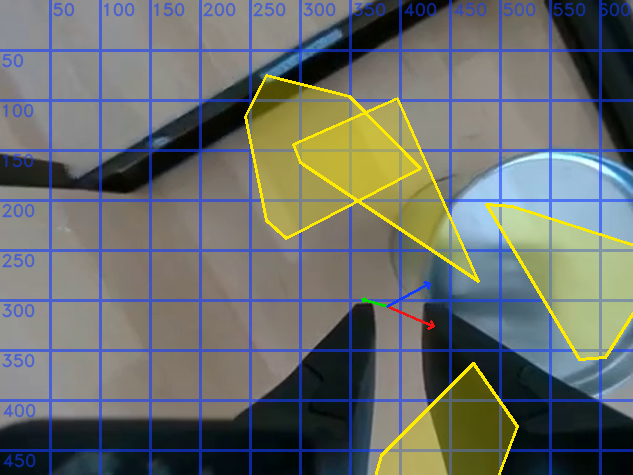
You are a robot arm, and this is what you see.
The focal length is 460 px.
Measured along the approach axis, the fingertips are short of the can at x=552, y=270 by one centimetre.
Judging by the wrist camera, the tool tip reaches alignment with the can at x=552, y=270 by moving up.
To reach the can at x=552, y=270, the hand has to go right.
